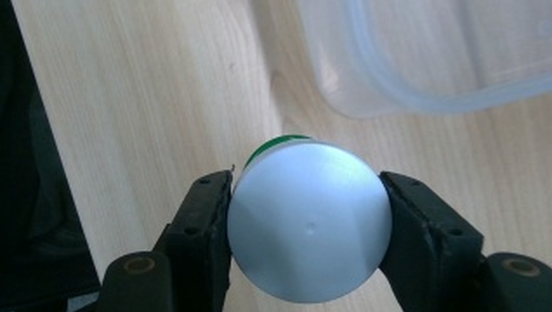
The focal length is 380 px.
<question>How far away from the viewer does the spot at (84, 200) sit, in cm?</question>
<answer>22.0 cm.</answer>
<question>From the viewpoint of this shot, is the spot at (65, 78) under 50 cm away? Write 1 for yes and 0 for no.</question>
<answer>1</answer>
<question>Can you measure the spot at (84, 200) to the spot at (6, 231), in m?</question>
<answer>0.146 m.</answer>
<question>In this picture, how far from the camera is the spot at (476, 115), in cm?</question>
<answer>23.6 cm.</answer>
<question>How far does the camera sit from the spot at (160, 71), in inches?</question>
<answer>8.7 in.</answer>
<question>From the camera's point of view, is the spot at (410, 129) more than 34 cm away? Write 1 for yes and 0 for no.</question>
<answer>0</answer>
